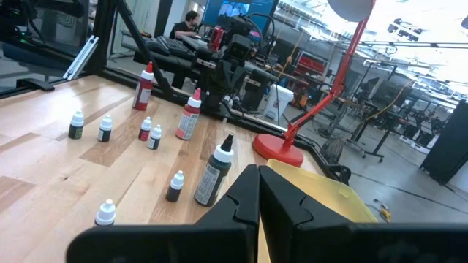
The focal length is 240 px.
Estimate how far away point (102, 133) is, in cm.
40.2
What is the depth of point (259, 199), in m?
0.09
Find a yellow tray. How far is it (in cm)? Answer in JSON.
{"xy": [329, 191], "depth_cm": 47.2}
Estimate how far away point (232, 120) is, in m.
0.77
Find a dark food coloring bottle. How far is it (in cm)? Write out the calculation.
Position in the image: (218, 165)
Edges: (201, 204), (232, 133)
Apparent size = √((232 - 201)² + (204 - 133)²) = 77 px
Physical size ≈ 11.8 cm
Depth = focal length × physical size / apparent size = 240 × 11.8 / 77 = 36.8 cm
